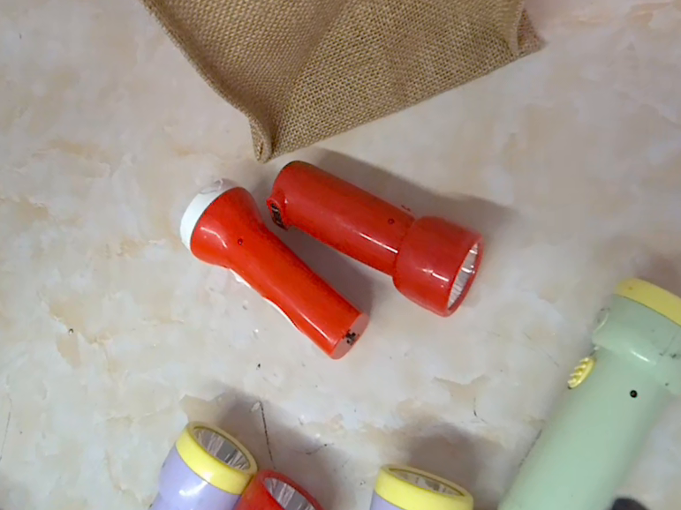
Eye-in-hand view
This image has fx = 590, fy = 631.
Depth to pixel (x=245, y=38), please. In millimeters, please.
292 millimeters
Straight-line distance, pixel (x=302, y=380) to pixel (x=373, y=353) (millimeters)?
44 millimeters
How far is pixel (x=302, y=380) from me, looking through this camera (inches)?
14 inches
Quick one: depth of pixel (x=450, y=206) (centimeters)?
35 centimeters
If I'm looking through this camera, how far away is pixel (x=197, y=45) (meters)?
0.29 meters
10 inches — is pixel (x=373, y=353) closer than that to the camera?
nope
